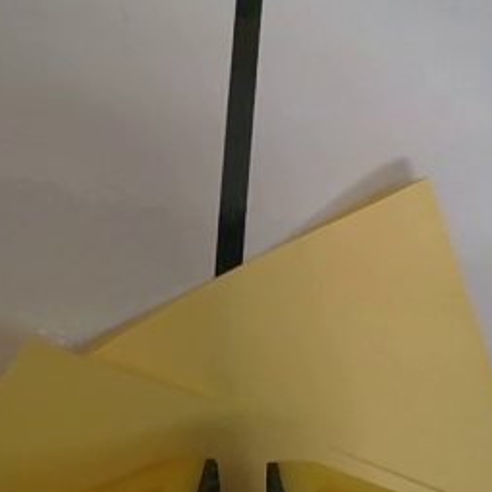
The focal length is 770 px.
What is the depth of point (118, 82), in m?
0.092
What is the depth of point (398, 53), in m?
0.113
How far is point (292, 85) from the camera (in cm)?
10.4
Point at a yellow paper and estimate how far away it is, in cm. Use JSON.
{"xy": [346, 336], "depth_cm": 10.3}
